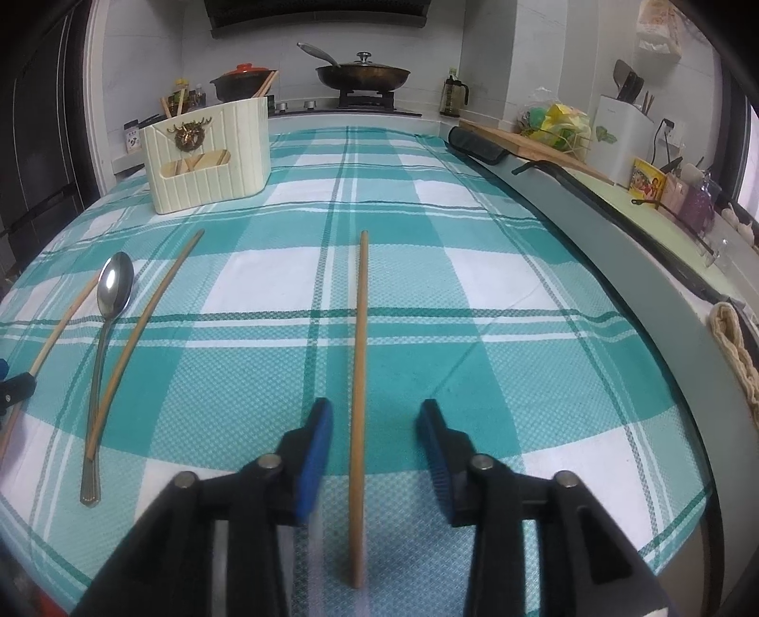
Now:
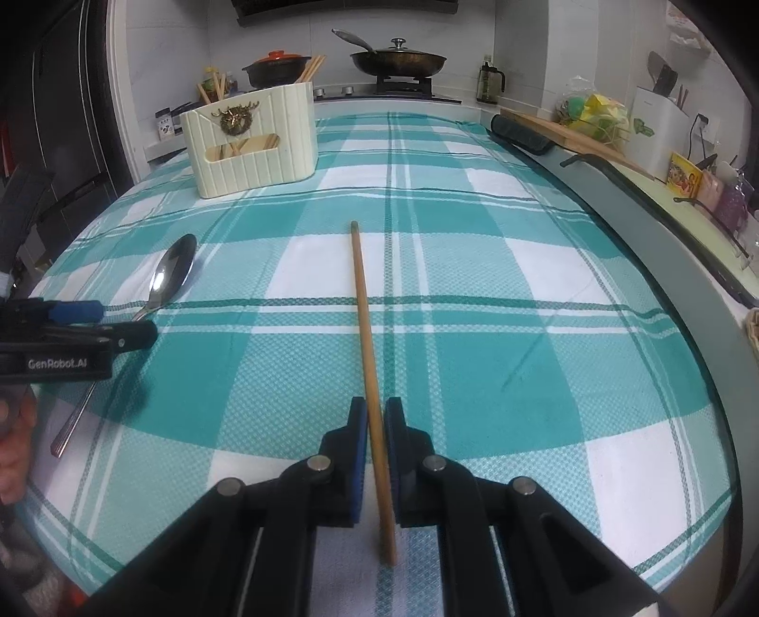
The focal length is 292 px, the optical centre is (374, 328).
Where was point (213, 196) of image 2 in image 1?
[167, 212]
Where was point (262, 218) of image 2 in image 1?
[208, 234]
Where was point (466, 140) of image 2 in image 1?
[421, 153]
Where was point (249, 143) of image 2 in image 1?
[204, 159]
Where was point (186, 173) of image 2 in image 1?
[146, 189]
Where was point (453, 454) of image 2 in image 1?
[369, 468]
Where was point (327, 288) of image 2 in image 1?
[257, 302]
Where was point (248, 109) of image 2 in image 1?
[201, 125]
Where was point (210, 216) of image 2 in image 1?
[162, 232]
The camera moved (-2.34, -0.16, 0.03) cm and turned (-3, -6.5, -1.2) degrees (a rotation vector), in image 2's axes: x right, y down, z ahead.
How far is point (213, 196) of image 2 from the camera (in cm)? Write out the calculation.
Match in image 1: (167, 212)
Lens distortion: too large to triangulate
Depth ≈ 30.0 cm
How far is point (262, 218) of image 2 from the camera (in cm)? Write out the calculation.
Match in image 1: (208, 234)
Lens distortion: too large to triangulate
Depth ≈ 24.7 cm
